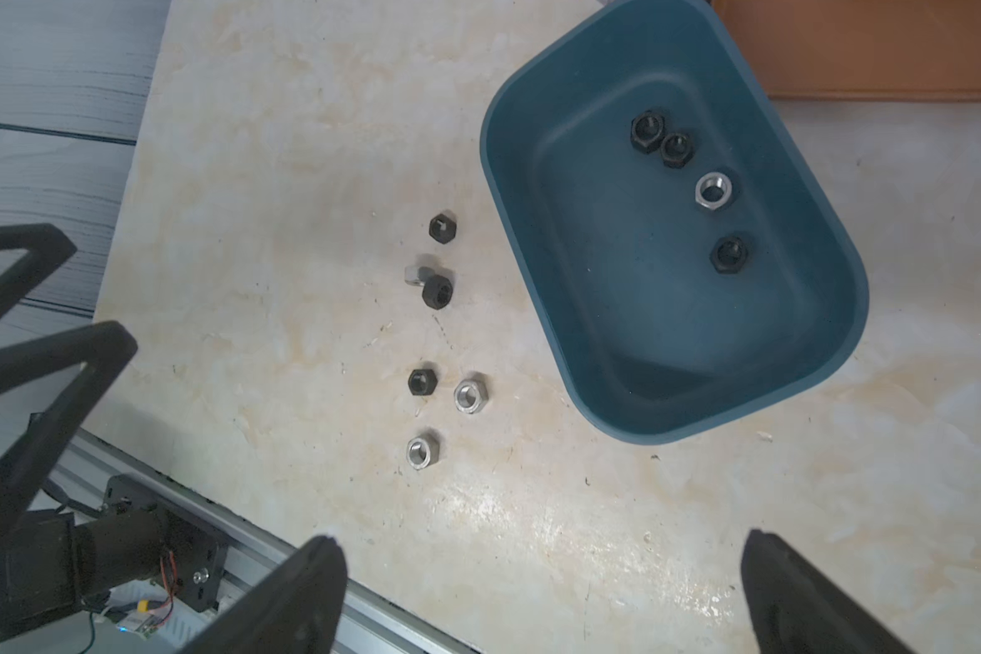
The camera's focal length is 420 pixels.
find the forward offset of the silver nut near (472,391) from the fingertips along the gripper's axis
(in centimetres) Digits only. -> 21.4
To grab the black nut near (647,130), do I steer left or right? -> right
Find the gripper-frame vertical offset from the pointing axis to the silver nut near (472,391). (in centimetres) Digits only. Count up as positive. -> -12.7
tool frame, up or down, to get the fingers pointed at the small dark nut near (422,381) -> down
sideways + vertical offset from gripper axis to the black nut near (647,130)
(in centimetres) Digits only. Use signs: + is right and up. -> 7.2, 5.5
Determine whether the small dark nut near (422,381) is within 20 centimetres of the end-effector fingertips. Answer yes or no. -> No
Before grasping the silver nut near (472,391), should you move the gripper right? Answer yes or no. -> No
